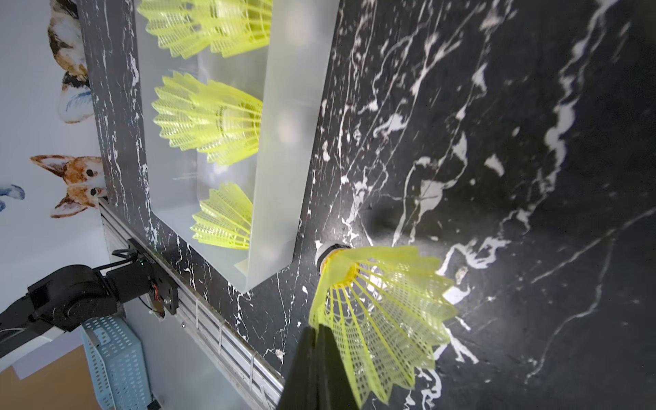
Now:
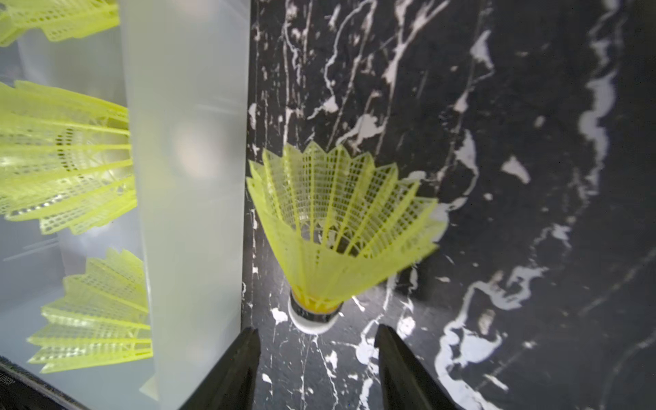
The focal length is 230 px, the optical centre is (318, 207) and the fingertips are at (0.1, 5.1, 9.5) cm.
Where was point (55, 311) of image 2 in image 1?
[205, 205]
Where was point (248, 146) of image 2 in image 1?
[318, 127]
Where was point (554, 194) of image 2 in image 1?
[521, 186]
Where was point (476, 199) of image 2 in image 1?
[463, 182]
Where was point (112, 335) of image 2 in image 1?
[226, 227]
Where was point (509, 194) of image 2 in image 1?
[488, 182]
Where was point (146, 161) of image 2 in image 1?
[264, 130]
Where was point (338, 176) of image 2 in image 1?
[371, 154]
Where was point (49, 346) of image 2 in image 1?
[199, 223]
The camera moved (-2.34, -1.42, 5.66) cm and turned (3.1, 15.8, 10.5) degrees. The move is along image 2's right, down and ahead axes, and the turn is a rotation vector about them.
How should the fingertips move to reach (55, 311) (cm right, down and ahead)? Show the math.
Match in image 1: (205, 205)
Lens distortion: small, but non-square pixels can throw off triangulation
Estimated depth ≈ 10.5 cm
Right of the camera ≈ -12.1 cm
Down from the camera ≈ 4.4 cm
From the fingertips = (right, down, depth) − fingertips = (-12.1, 4.4, 10.5) − (0.1, 5.1, 9.5) = (-12.2, -0.7, 1.0) cm
Between the fingers? no
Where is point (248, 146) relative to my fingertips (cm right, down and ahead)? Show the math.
Match in image 1: (318, 127)
Lens distortion: small
Without the rotation = (318, 127) rotated by (-3.1, -15.8, -10.5) degrees = (240, 145)
Shift in x = 240 − 248 = -8 px, too small to triangulate
Estimated depth ≈ 12.0 cm
Right of the camera ≈ -3.7 cm
Down from the camera ≈ -3.0 cm
From the fingertips = (right, down, depth) − fingertips = (-3.7, -3.0, 12.0) − (0.1, 5.1, 9.5) = (-3.8, -8.1, 2.5) cm
Between the fingers? no
